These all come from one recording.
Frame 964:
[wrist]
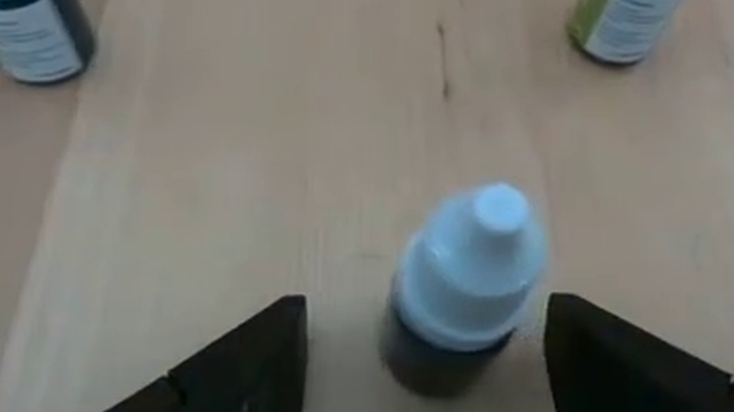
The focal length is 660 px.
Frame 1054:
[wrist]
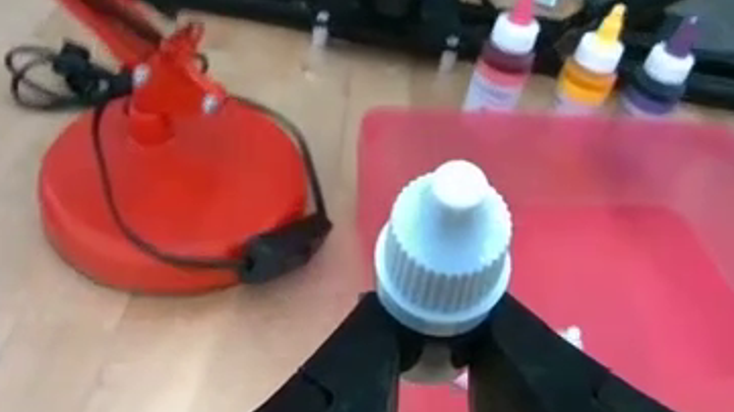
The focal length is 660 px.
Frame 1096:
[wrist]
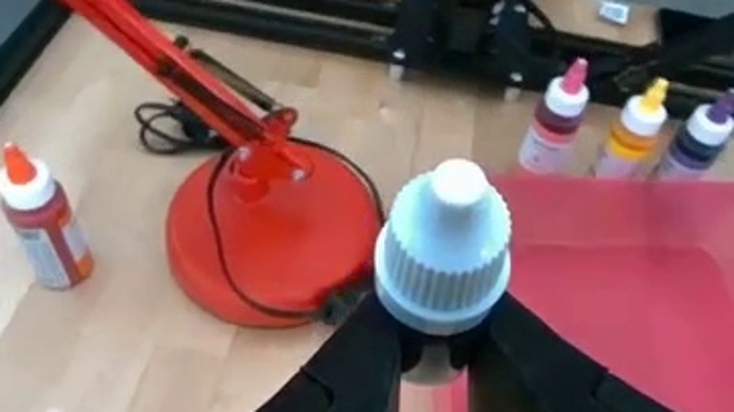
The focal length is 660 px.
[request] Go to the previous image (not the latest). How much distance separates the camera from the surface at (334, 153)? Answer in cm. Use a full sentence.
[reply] The distance between the lens and the surface at (334, 153) is 44.4 centimeters.
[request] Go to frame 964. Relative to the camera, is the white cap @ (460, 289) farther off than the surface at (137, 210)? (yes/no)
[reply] No.
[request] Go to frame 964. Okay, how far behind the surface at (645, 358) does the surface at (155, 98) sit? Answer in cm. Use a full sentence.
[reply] From the viewpoint, the surface at (155, 98) is farther than the surface at (645, 358) by approximately 5.6 centimeters.
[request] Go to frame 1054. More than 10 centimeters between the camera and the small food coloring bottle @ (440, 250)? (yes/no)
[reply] No.
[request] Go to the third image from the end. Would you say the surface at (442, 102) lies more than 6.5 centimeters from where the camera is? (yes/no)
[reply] Yes.
